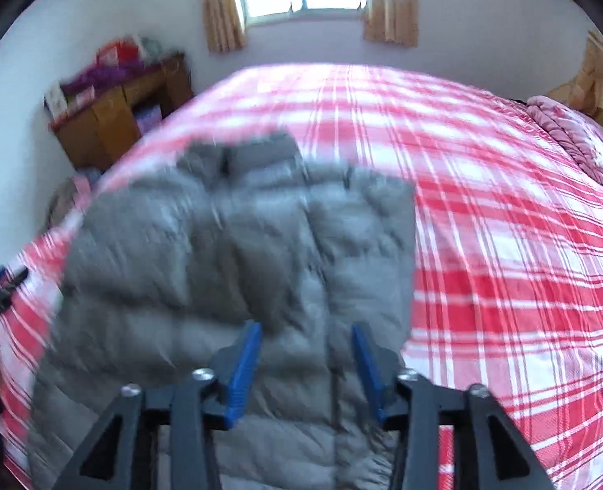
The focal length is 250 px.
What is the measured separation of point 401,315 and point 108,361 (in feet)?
0.88

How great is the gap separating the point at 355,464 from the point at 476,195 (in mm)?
378

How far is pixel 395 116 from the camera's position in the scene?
1.639 ft

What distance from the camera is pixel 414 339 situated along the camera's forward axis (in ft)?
0.65

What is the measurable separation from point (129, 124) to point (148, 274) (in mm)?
1721

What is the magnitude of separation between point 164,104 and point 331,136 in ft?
6.56

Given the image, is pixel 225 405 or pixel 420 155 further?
pixel 420 155

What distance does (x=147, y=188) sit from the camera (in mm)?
321

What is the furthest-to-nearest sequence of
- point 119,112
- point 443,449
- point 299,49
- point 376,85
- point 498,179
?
point 299,49 → point 119,112 → point 376,85 → point 498,179 → point 443,449

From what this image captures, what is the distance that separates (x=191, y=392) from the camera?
6.2 centimetres

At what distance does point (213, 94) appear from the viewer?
787 mm

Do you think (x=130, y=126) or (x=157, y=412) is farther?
(x=130, y=126)

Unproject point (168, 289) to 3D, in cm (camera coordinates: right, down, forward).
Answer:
(-11.7, 3.7, 19.7)

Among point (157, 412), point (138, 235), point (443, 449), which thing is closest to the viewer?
point (157, 412)

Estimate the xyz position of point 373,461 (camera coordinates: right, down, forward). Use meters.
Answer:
(0.053, 0.156, 0.127)

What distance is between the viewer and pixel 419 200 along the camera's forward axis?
1.016ft

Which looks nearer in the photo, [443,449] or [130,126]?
[443,449]

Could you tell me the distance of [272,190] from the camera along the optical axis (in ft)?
1.01

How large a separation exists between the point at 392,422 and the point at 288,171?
30.0 centimetres

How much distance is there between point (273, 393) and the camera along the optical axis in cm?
16.6

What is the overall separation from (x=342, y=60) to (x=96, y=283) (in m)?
2.10

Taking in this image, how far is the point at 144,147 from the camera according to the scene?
1.778ft

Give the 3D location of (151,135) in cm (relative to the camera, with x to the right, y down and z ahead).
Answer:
(-44.1, -33.3, 60.1)
